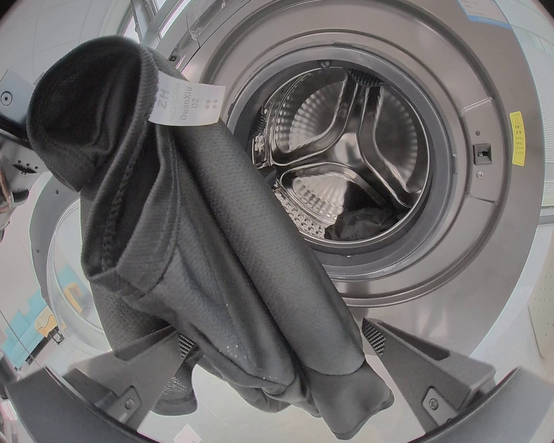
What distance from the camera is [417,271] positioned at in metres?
0.199

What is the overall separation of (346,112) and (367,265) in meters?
0.377

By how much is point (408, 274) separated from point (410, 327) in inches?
5.30

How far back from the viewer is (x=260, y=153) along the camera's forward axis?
55.0 centimetres

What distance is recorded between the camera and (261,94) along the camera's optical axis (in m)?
0.204

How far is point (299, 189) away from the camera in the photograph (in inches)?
22.69

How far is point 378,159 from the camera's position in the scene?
1.302ft

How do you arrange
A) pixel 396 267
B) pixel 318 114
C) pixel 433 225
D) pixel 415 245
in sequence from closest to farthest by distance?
1. pixel 433 225
2. pixel 415 245
3. pixel 396 267
4. pixel 318 114

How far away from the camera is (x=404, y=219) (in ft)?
0.797

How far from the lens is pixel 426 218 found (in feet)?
0.543

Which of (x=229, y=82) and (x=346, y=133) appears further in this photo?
(x=346, y=133)

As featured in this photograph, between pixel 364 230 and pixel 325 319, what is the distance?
1.042 feet

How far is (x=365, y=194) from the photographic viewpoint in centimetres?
46.0

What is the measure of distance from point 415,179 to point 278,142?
42.4cm

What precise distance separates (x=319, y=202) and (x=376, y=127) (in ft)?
0.906

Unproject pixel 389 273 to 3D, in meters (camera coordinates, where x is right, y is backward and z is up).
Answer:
(0.170, -0.222, -0.077)

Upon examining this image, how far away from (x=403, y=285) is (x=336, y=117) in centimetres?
41.7

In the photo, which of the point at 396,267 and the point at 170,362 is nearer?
the point at 170,362

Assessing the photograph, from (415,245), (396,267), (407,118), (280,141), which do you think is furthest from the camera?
(280,141)

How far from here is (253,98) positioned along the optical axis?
0.203 meters

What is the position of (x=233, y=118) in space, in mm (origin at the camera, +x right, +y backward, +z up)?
(-63, -226, 150)

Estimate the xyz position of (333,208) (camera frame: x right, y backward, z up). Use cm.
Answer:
(17.7, -53.0, 4.3)

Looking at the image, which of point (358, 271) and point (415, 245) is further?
point (358, 271)
